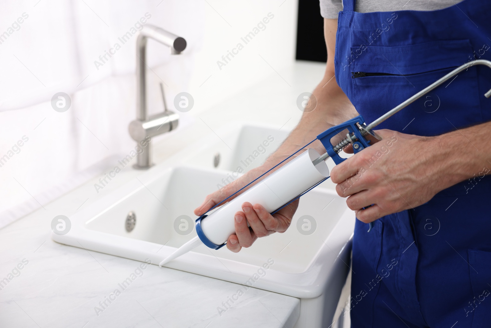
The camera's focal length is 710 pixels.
required jaw opening for the white caulk tube = 4.2 cm
the zipper on pocket at (x=365, y=73) vs the chrome faucet nearer = the zipper on pocket
measured depth of the white caulk tube = 98.2 cm
the white caulk tube long side = 26.7 cm
max dimension of the chrome faucet = 28.4 cm
Euclidean distance the chrome faucet at (x=143, y=117) to the zipper on pocket at (x=365, y=73) = 56.2 cm
